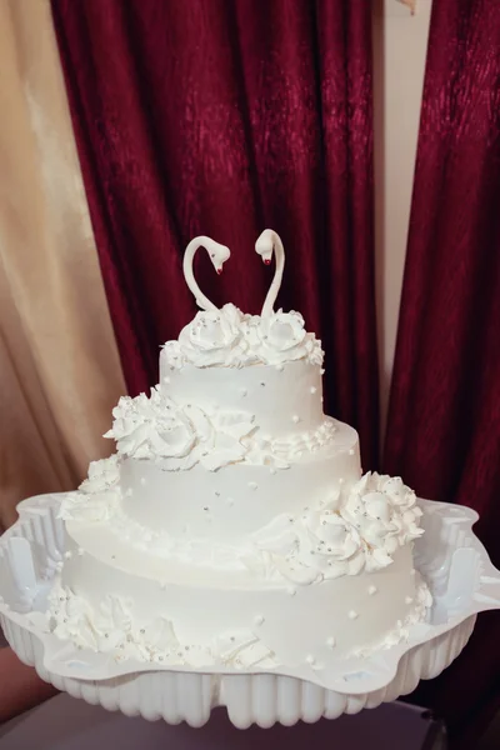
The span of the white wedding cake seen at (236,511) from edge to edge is twenty-eight centimetres.
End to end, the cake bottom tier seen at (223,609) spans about twenty-eight centimetres.
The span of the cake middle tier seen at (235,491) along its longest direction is nineteen centimetres.
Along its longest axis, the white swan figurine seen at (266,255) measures seven centimetres.
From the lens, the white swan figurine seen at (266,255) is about ninety centimetres away.
